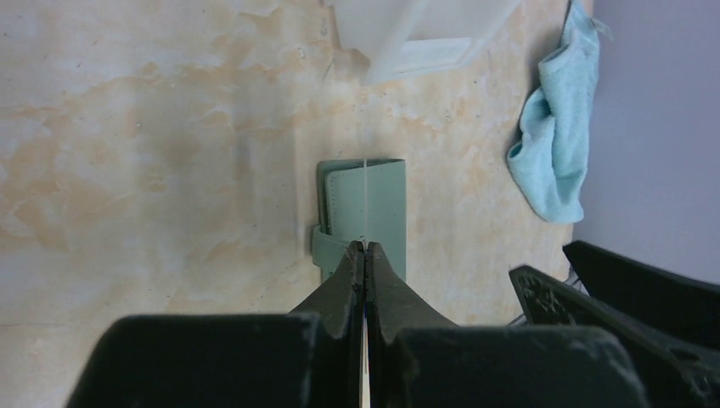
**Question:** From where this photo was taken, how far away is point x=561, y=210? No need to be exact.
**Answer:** Approximately 53cm.

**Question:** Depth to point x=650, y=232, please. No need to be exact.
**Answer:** Looks like 67cm.

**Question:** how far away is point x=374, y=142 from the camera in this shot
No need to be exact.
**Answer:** Around 28cm.

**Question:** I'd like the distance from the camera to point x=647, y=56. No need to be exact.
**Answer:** Maybe 64cm.

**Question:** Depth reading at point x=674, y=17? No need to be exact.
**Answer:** That's 61cm.

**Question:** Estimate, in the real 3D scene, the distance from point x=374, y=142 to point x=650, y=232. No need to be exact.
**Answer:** I'd say 65cm.

